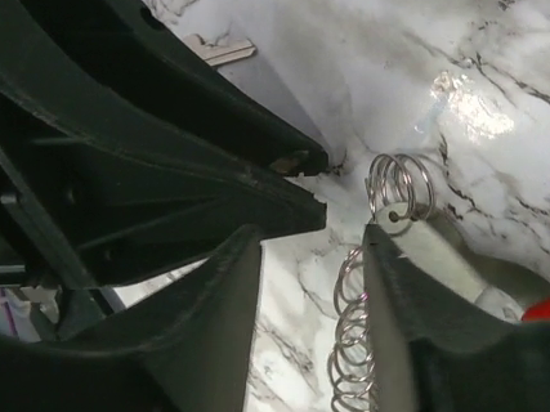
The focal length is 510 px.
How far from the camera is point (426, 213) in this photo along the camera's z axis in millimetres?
172

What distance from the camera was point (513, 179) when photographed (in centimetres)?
14.7

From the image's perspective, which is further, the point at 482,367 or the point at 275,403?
the point at 275,403

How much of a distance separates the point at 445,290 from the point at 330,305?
0.424ft

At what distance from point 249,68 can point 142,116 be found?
0.271 feet

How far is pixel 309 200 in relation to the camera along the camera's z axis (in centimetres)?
17.2

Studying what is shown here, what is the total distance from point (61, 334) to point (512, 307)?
0.398m

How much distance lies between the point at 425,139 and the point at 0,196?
12.6 cm

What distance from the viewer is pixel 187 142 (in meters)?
0.150

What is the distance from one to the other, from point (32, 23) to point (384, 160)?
0.115m

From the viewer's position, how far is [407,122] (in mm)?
167

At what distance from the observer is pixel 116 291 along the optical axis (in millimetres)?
363

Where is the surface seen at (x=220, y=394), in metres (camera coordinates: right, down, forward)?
(-0.009, 0.033, 0.093)

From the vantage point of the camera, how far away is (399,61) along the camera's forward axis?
163 mm

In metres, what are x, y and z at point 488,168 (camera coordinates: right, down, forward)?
(0.067, -0.012, 0.151)

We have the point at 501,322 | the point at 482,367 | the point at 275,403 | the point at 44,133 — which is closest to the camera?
the point at 482,367

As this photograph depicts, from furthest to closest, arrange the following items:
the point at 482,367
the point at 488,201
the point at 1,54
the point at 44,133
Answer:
1. the point at 488,201
2. the point at 44,133
3. the point at 1,54
4. the point at 482,367

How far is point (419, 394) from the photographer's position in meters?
0.052

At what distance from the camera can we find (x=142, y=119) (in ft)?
0.471

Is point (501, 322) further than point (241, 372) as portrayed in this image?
No

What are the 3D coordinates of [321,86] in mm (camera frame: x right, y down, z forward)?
(18, -45, 190)

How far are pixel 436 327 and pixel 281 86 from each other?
148 millimetres

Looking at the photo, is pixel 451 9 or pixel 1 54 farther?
pixel 451 9
